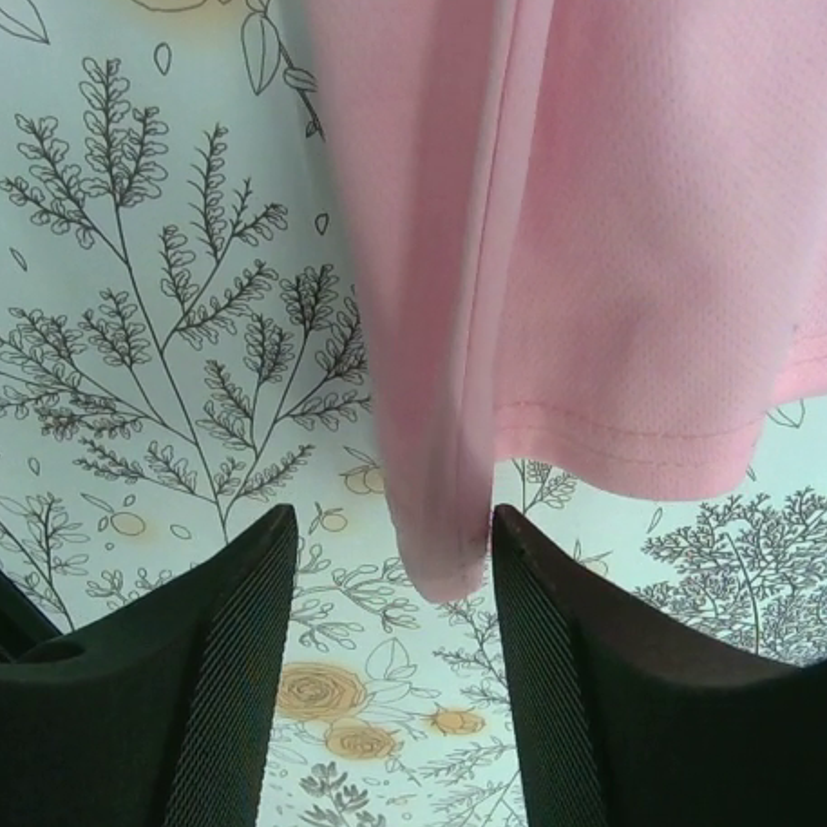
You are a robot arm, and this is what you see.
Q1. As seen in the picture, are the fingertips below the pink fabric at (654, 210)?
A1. Yes.

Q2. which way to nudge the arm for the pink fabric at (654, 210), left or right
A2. Right.

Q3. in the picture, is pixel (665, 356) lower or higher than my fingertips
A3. Higher.

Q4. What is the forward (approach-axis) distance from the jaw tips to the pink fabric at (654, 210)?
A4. 0.016 m.

